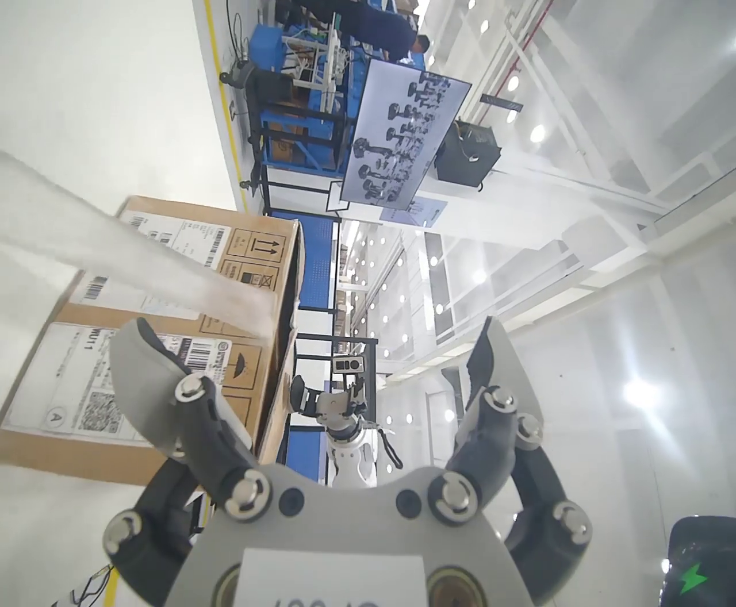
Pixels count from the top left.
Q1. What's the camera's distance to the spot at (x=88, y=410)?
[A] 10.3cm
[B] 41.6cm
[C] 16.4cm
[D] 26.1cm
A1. C

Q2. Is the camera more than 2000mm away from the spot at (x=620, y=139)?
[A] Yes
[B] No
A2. A

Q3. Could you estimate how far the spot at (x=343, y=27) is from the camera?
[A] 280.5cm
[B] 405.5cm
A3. A

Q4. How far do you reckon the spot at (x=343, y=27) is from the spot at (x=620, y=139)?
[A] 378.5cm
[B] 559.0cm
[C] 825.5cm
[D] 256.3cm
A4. A

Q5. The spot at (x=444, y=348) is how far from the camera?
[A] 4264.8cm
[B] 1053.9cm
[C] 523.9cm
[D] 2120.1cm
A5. C

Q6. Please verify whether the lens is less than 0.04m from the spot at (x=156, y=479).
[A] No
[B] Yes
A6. A

